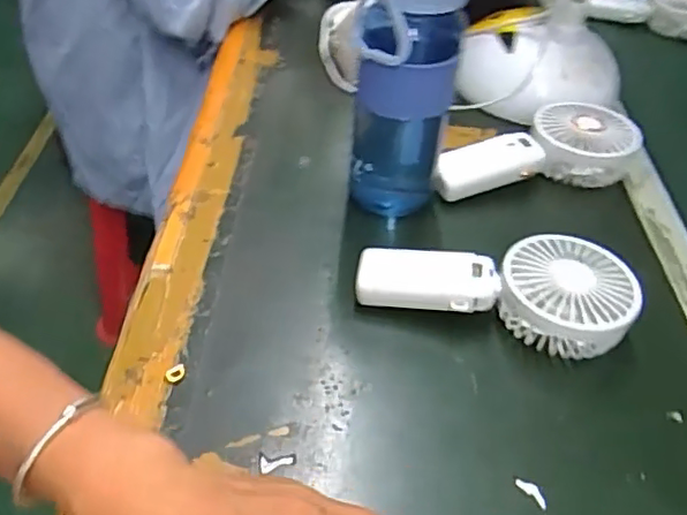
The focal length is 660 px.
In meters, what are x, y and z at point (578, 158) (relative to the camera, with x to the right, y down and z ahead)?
(0.201, -0.085, 0.582)

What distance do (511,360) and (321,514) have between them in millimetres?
240

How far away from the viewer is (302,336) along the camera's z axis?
462 millimetres

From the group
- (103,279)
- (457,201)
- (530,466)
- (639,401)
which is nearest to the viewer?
(530,466)

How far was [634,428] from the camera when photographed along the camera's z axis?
0.422 meters

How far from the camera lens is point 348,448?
15.58 inches

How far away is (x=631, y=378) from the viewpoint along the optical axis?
17.78 inches

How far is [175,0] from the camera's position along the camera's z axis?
0.757 metres

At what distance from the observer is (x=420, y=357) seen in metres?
0.453

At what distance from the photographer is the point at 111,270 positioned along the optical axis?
54.98 inches

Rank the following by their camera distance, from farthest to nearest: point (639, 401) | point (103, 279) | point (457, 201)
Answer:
point (103, 279), point (457, 201), point (639, 401)

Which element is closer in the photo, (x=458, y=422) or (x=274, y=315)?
(x=458, y=422)

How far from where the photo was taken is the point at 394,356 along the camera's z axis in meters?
0.452

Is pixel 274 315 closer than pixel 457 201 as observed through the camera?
Yes

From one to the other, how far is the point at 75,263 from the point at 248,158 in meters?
0.966

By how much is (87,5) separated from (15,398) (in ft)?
2.261

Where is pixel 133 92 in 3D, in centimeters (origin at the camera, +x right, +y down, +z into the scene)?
(-29.5, -23.1, 90.6)

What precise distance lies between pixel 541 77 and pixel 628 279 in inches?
10.12

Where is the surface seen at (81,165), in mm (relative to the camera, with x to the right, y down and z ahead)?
(-421, -148, 1034)

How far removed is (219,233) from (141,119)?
0.477 m

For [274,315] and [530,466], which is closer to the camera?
[530,466]

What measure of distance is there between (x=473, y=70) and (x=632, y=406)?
37.0 cm

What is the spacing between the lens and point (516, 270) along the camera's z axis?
461 millimetres
